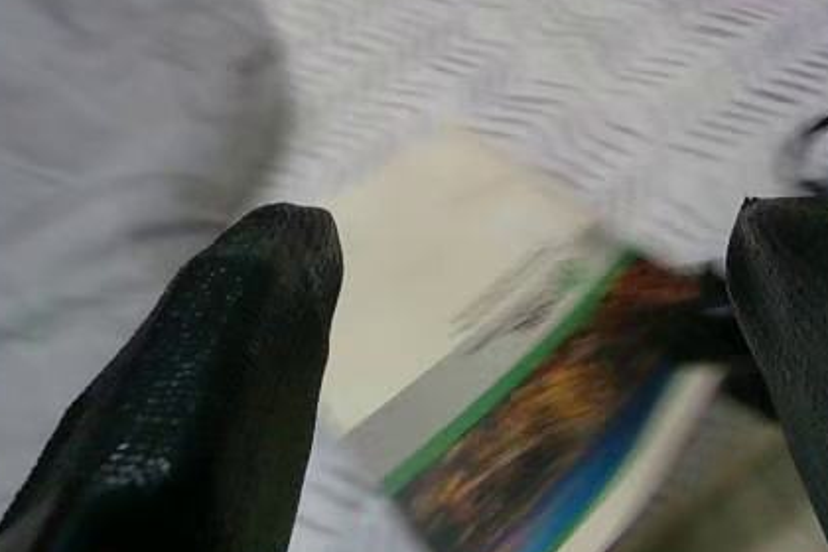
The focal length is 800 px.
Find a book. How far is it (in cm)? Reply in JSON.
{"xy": [503, 383], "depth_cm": 46.6}
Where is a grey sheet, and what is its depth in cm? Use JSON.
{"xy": [66, 97], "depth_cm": 59.4}
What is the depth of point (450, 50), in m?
0.621
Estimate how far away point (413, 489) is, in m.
0.436
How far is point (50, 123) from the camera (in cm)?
58.3
